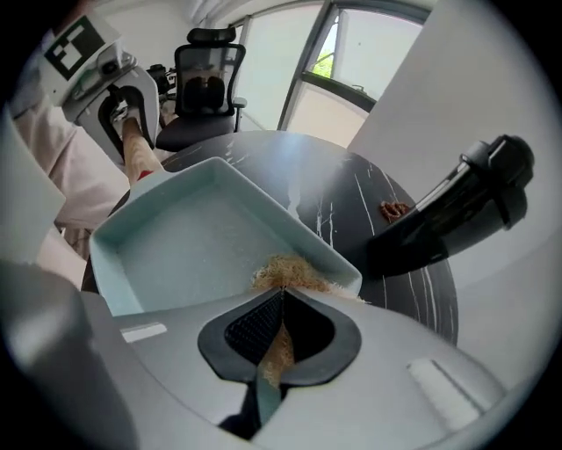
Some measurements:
From the camera's viewpoint, the farther of the soft straw-coloured fibre scrubber seen at (286,273) and the spot at (342,243) is the spot at (342,243).
The range from the camera to the spot at (380,298) is 0.136 meters.
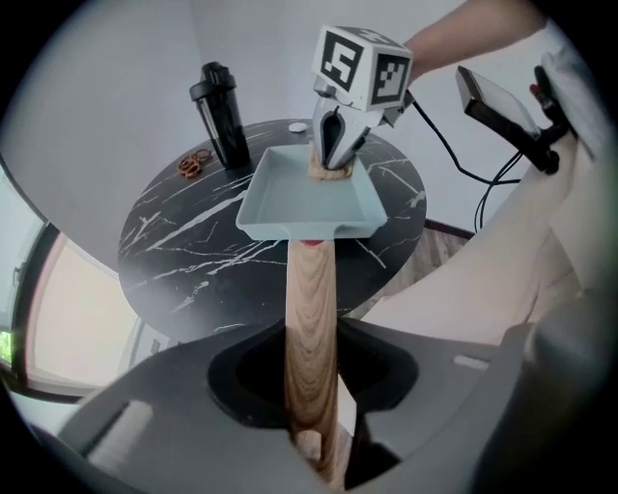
From the camera's viewpoint, the farther of the handle seen at (311,317) and the spot at (216,232) is the spot at (216,232).
The range from the camera to the spot at (239,205) is 0.214 meters.
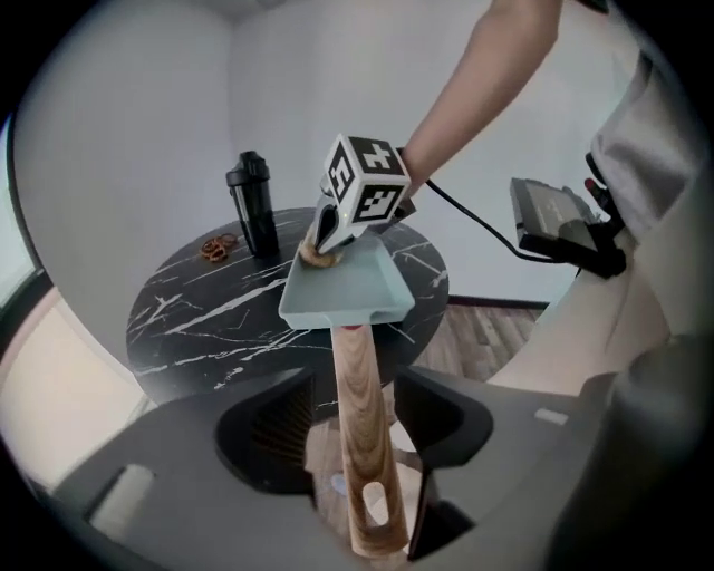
From the camera's viewpoint, the farther of the glossy bench seen at (202,323) and the spot at (216,181) is the spot at (216,181).
The range from the camera to the pale square pan seen at (341,292) is 0.258 meters.
